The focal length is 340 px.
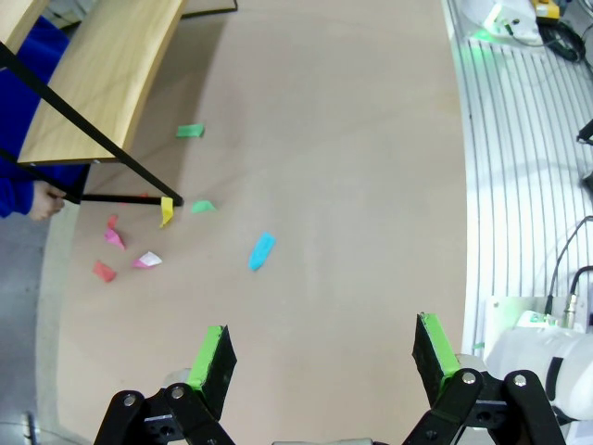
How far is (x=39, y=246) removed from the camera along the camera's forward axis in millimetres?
1499

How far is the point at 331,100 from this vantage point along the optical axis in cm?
47.5

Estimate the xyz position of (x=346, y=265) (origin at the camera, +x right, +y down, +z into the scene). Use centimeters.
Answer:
(5.7, 4.6, 41.7)

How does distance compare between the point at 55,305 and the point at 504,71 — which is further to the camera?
the point at 55,305

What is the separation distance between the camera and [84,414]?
0.398 m

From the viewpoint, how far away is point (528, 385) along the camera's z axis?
7.8cm

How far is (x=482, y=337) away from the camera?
501 mm

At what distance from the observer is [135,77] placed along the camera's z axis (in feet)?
1.079

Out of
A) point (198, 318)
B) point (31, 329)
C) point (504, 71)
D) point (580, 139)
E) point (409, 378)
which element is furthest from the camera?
point (31, 329)

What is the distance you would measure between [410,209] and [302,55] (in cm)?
30.4

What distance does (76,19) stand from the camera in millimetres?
1636

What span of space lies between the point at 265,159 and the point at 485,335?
0.460m

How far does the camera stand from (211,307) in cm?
42.1

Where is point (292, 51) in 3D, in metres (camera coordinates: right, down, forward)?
(-0.014, -0.294, 0.506)

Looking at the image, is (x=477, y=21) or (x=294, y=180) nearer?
(x=294, y=180)

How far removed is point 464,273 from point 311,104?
32.1cm

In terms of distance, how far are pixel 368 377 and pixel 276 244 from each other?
0.206 meters

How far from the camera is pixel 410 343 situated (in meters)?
0.386

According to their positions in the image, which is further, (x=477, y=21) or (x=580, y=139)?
(x=477, y=21)

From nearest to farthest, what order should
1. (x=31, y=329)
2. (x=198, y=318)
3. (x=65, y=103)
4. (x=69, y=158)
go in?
(x=65, y=103) < (x=69, y=158) < (x=198, y=318) < (x=31, y=329)

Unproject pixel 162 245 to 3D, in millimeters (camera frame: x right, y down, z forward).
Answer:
(-195, 23, 448)

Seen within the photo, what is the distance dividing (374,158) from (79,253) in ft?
1.573

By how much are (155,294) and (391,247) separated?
0.325 meters
